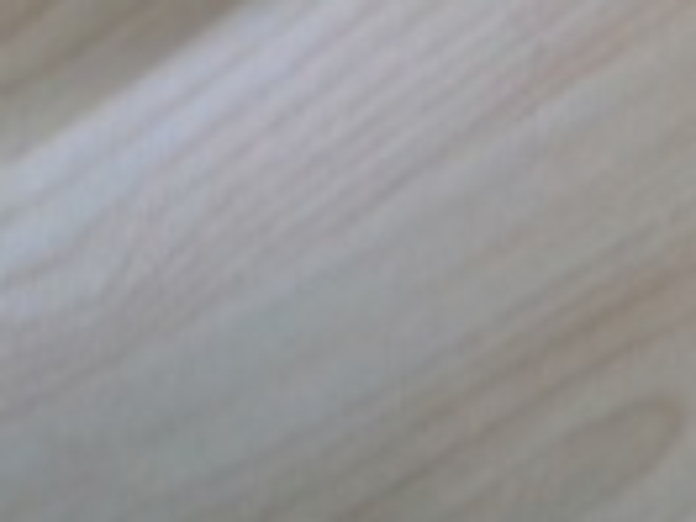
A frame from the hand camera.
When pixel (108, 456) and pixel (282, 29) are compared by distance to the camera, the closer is pixel (108, 456).
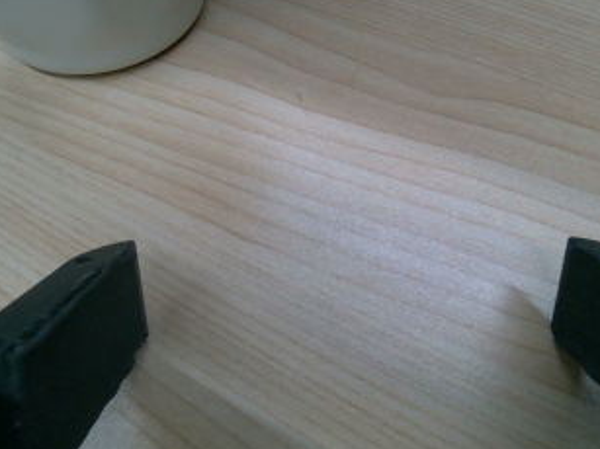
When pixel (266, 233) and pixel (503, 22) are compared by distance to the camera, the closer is pixel (266, 233).
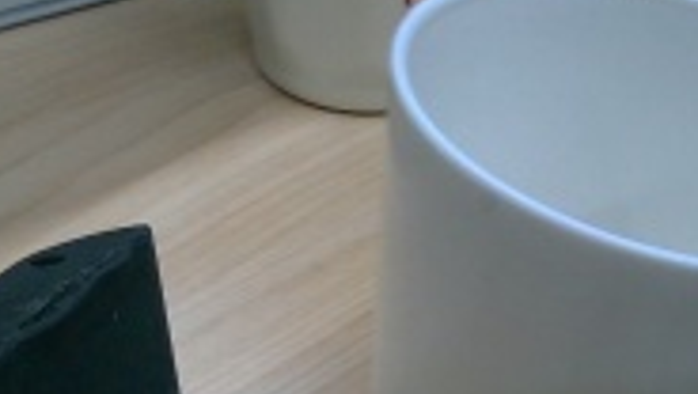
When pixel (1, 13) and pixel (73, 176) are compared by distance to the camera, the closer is pixel (73, 176).
